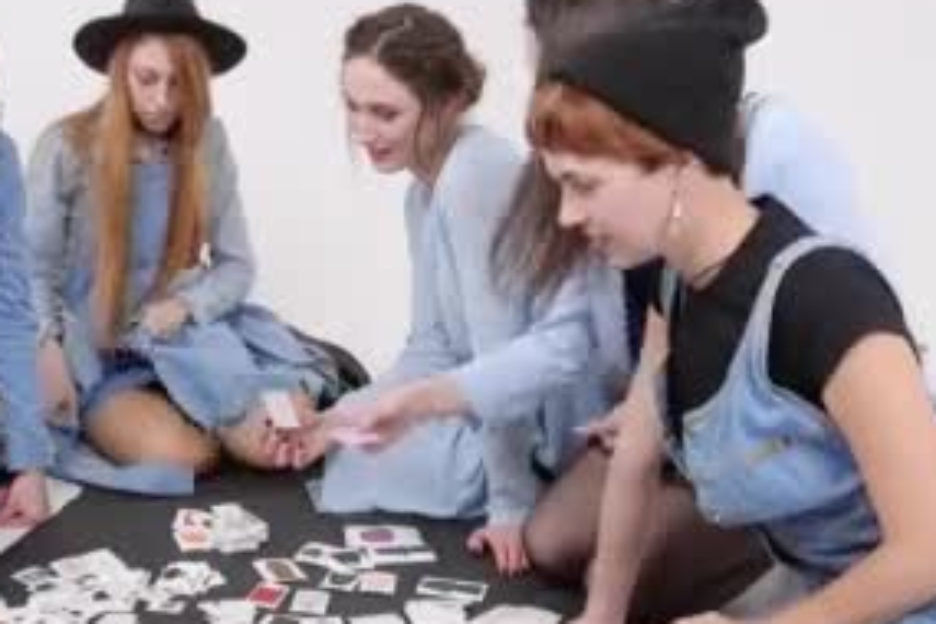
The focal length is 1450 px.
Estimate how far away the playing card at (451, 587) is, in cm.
314.7
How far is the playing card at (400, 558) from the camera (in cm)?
332.6
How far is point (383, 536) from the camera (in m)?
3.402
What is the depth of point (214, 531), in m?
3.434
